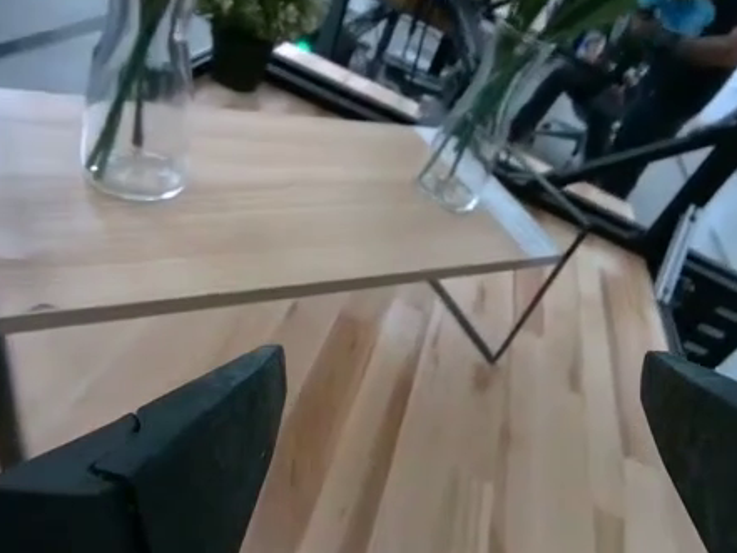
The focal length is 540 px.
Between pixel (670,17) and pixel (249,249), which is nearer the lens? Pixel (670,17), I think.
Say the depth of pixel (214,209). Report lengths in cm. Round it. Somewhere near 35 centimeters.
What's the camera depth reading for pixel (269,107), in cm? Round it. Maybe 79 centimeters.
